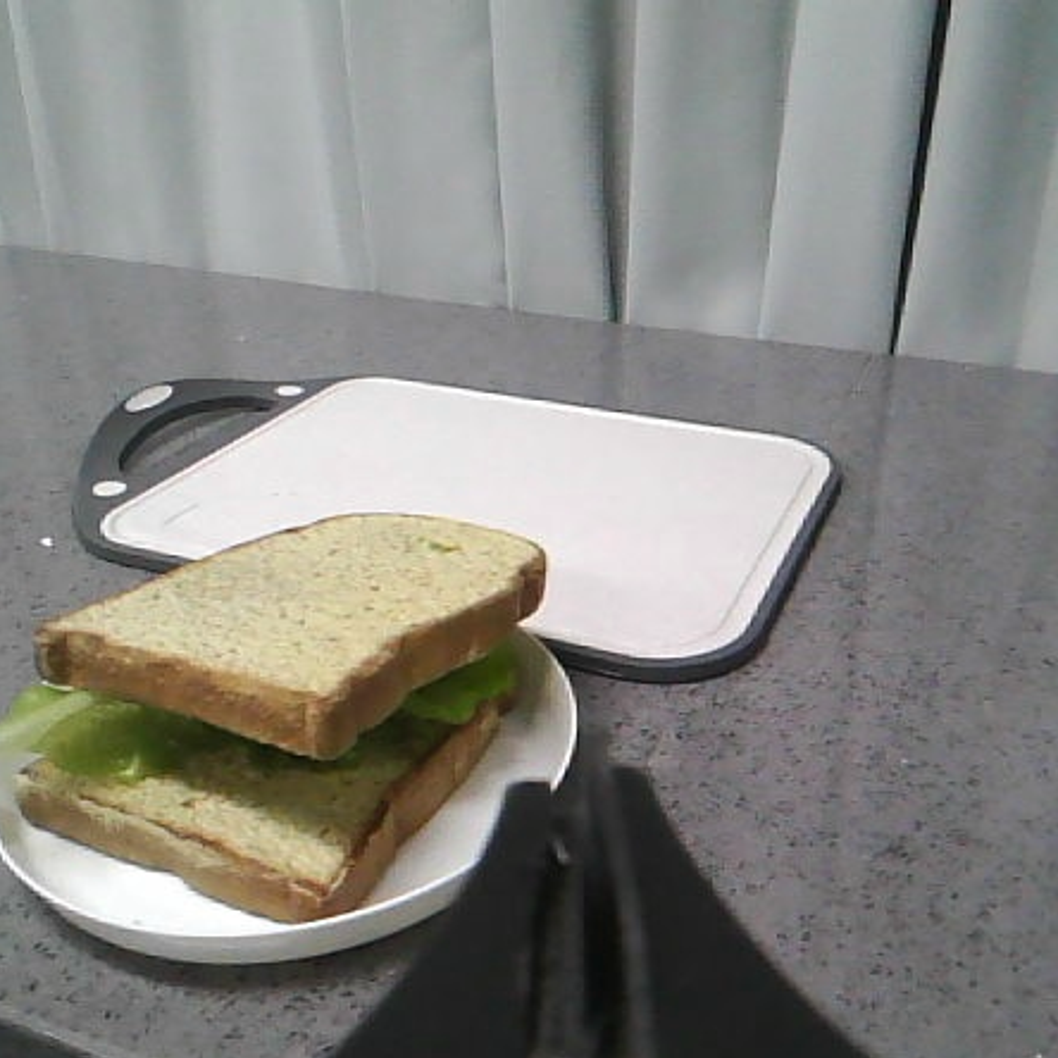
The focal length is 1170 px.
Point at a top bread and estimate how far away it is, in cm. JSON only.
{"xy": [289, 625], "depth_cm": 34.2}
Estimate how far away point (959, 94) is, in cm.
69.5
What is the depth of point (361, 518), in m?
0.442
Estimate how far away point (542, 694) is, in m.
0.402
